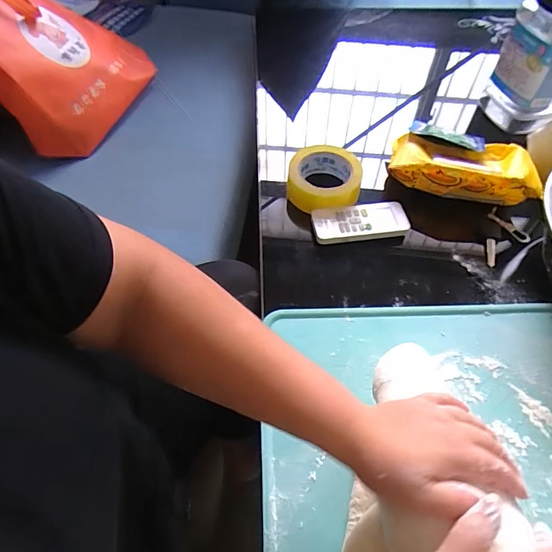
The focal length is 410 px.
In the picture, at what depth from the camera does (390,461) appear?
11.14 inches

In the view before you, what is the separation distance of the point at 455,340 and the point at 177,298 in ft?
1.14

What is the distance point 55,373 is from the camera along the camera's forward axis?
0.25m

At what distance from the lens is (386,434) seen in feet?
0.97

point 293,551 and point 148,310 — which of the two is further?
point 293,551

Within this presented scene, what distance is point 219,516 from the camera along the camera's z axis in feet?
2.65

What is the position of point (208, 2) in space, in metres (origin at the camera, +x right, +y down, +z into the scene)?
(-0.190, -0.770, 1.163)

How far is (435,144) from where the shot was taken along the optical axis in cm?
61.6

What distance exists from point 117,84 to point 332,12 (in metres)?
0.60

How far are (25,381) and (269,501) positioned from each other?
26.0cm

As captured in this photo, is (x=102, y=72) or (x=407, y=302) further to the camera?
(x=102, y=72)

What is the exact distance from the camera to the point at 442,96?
2564 millimetres

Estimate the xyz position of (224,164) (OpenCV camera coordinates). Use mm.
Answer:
(-102, -222, 821)

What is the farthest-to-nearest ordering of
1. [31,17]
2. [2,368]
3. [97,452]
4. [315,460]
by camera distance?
1. [31,17]
2. [315,460]
3. [97,452]
4. [2,368]

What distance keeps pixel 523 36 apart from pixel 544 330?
49.1 cm

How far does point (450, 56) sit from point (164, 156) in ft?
6.19

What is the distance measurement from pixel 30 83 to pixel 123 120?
0.16 metres

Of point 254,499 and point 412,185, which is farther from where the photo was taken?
point 254,499

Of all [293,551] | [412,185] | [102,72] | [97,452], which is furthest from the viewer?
[102,72]

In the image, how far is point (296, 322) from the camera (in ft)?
1.65

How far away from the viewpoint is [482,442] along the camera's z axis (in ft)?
1.03

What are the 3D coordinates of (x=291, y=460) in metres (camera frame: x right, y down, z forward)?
(0.016, 0.183, 0.408)

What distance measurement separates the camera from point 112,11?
1078 mm
